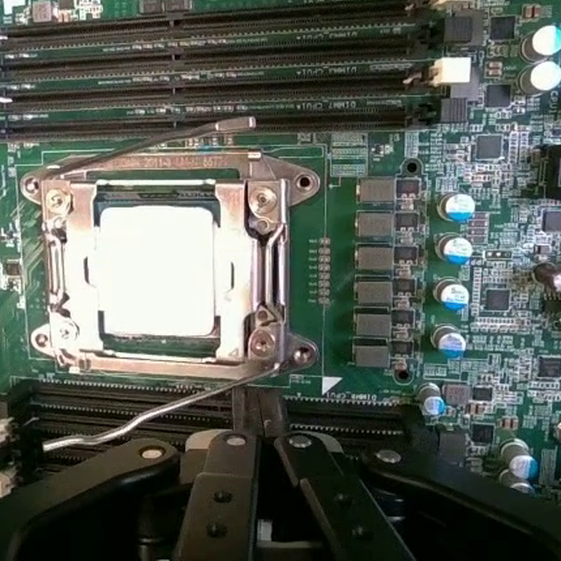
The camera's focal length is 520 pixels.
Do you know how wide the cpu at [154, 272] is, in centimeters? 4.0
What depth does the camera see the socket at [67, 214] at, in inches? 6.8
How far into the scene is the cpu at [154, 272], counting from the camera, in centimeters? 16.7
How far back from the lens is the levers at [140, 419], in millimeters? 179
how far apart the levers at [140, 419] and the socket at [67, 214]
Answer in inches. 3.0
